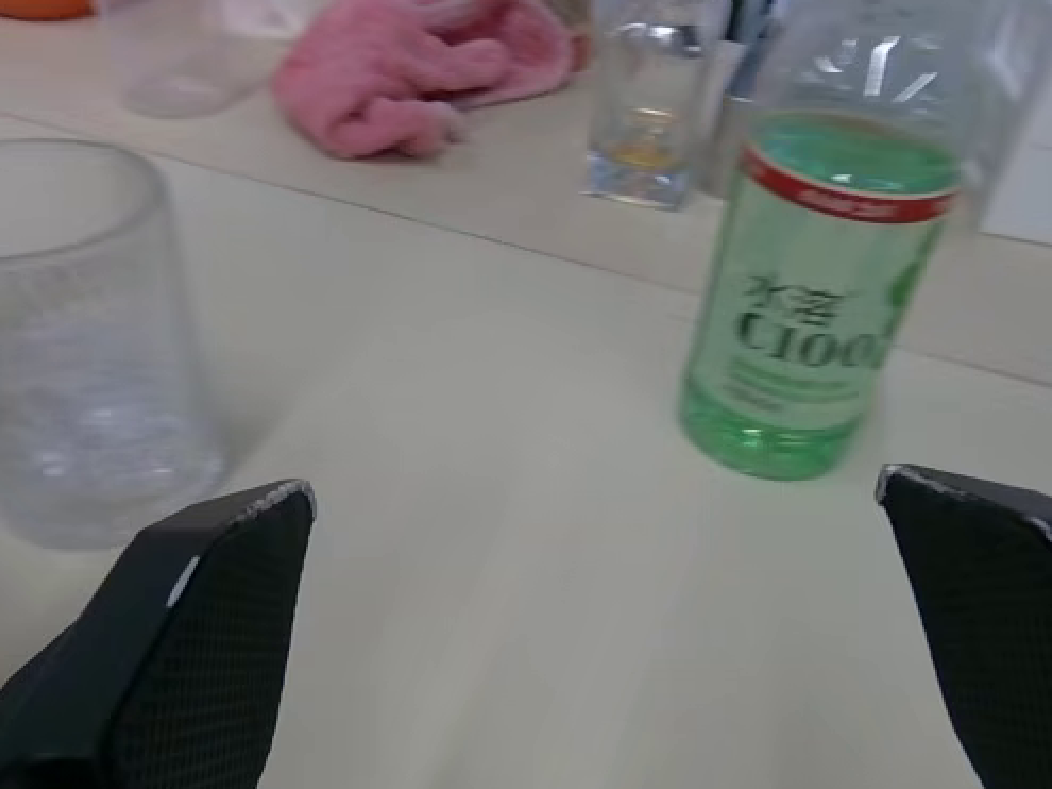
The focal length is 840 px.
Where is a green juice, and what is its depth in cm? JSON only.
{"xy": [832, 224], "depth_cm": 23.1}
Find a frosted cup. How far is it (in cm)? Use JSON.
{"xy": [62, 373], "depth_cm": 20.5}
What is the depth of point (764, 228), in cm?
24.3
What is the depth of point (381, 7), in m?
0.480
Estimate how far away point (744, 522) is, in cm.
26.8
